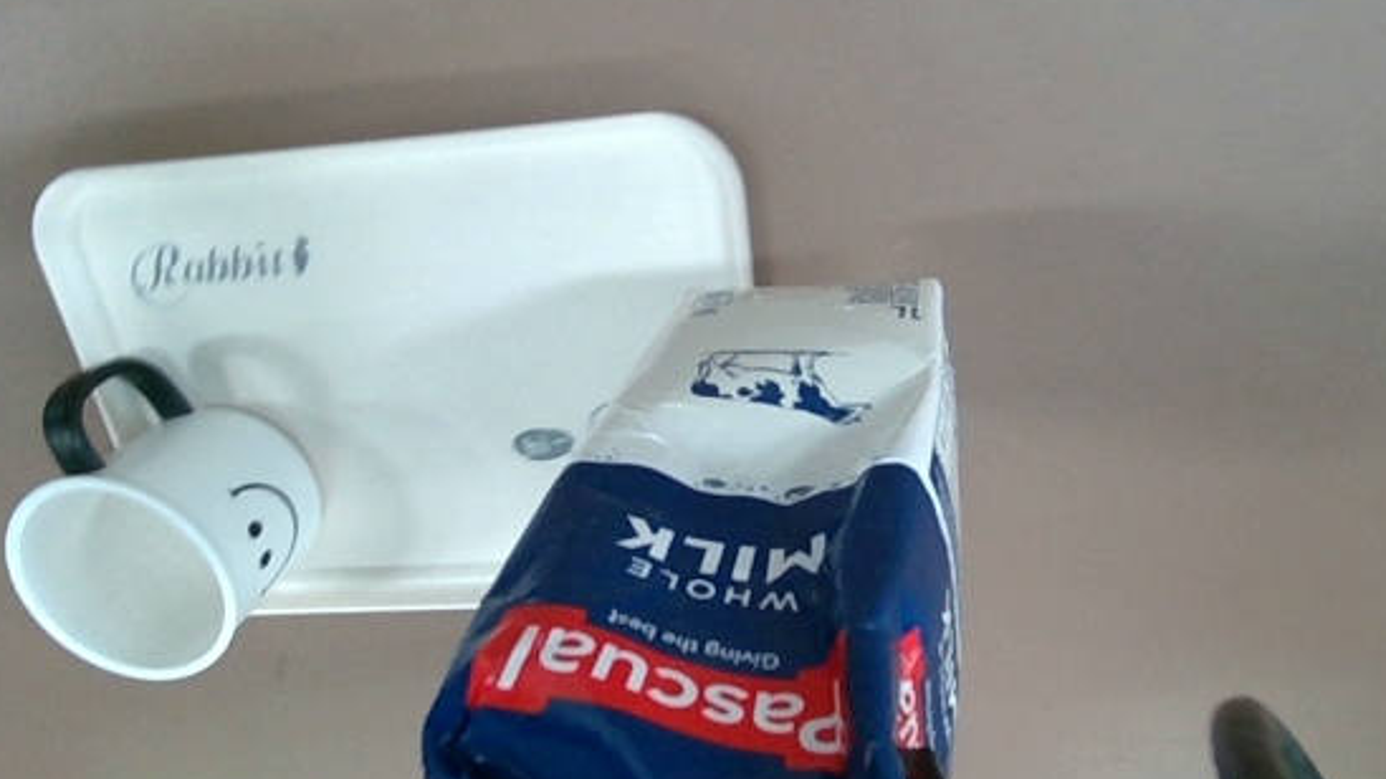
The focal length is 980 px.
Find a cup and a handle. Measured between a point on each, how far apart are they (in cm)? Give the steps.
Cup: pixel (142, 555), depth ~ 42.6 cm
Handle: pixel (72, 446), depth ~ 42.0 cm
Gap across the image ~ 5.5 cm
Depth gap = 42.6 - 42.0 = 0.6 cm
Total distance = sqrt(gap across the image**2 + depth gap**2) = sqrt(5.5**2 + 0.6**2) = 5.5 cm
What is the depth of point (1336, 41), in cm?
35.1
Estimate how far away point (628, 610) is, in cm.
14.5
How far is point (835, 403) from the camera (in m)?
0.205
